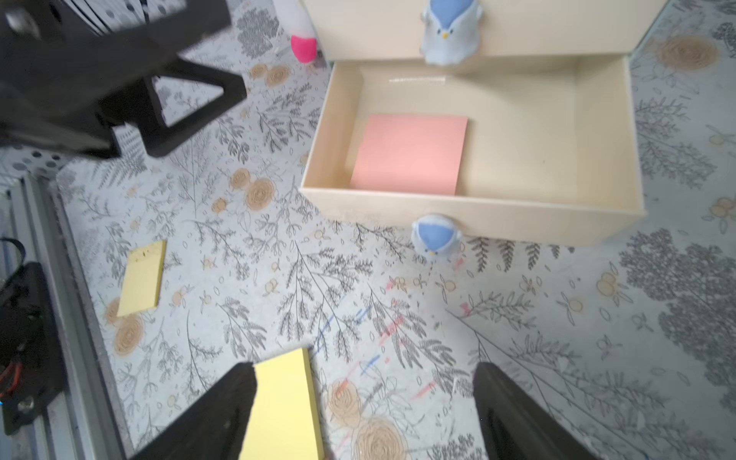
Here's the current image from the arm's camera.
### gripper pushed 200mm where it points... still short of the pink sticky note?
no

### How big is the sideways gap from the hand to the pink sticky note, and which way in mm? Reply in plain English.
The lateral move that lines the hand up with the pink sticky note is 33mm right.

